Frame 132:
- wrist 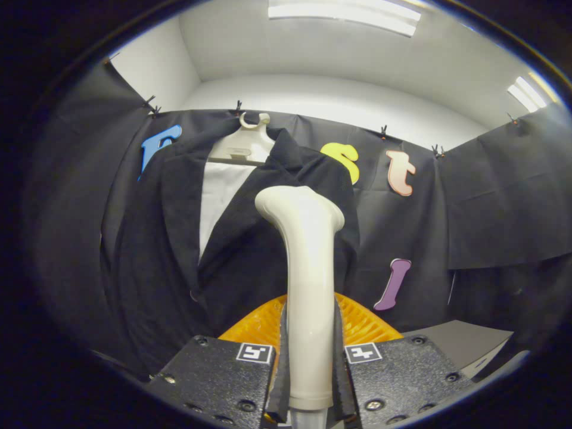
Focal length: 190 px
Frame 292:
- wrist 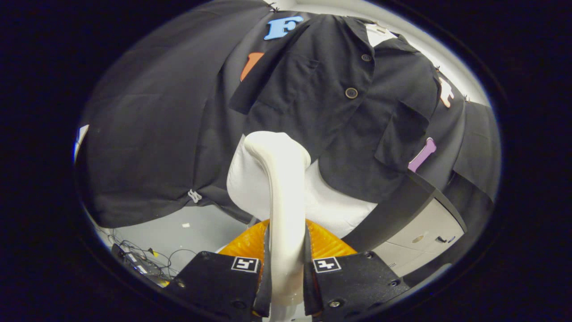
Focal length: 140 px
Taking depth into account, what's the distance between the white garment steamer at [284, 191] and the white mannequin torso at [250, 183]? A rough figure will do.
0.19 m.
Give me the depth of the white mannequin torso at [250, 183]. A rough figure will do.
0.30 m.
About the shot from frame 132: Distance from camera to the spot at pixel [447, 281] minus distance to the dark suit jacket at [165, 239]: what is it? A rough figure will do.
0.43 m.
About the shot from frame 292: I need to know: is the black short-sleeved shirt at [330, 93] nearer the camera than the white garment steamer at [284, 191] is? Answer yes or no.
No.
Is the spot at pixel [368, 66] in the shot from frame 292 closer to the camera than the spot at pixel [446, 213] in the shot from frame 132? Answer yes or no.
Yes.
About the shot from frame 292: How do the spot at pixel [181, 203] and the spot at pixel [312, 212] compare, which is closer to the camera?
The spot at pixel [312, 212].
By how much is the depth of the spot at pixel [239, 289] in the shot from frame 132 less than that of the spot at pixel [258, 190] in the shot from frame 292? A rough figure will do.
0.07 m.
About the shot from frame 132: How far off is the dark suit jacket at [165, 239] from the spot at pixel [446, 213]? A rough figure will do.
1.14 m.
